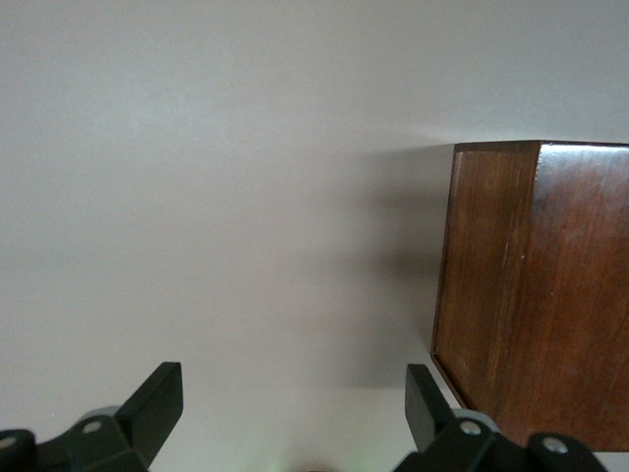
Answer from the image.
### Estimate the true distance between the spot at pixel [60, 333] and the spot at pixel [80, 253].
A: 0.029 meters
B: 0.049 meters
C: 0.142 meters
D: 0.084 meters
C: 0.142 meters

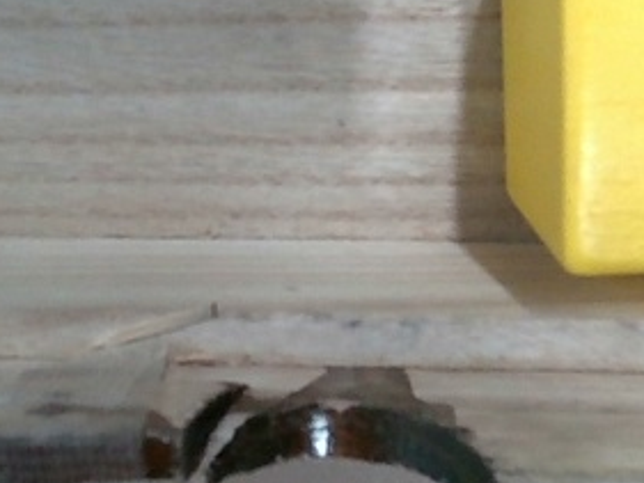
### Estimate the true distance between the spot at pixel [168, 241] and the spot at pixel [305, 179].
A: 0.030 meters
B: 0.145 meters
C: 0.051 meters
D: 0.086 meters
A: 0.030 meters

